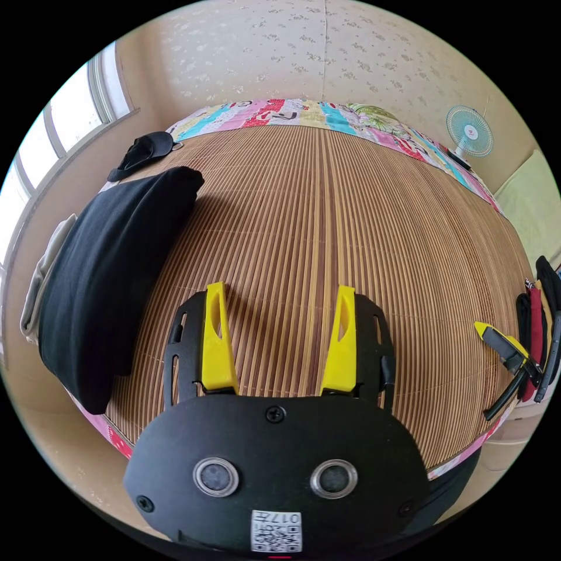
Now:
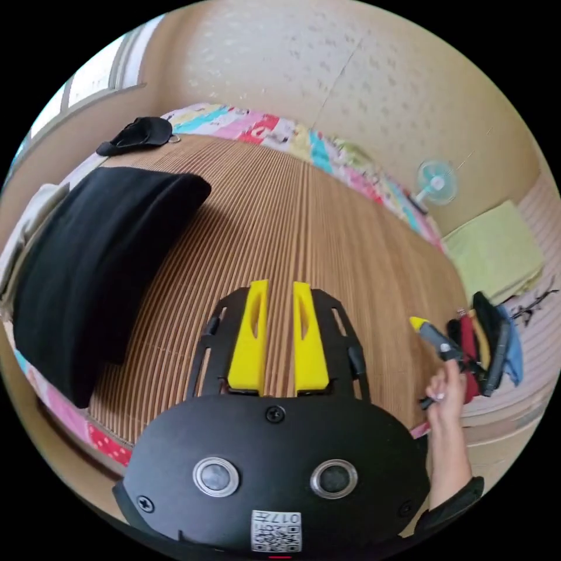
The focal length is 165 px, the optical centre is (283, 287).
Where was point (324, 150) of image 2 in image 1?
[340, 117]
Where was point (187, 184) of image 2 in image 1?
[169, 177]
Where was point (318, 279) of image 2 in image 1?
[354, 251]
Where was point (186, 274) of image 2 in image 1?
[185, 274]
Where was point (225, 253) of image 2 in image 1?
[228, 241]
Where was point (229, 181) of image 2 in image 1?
[232, 167]
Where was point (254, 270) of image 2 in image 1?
[264, 253]
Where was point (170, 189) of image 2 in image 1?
[153, 188]
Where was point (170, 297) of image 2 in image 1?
[170, 302]
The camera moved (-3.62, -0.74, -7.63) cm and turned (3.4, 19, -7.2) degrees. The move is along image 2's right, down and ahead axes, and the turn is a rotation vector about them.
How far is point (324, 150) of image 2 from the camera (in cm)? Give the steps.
In image 1: (340, 117)
Lens distortion: too large to triangulate
Estimated depth: about 69.5 cm
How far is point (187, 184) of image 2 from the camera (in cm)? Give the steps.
In image 1: (169, 177)
Lens distortion: too large to triangulate
Estimated depth: about 19.6 cm
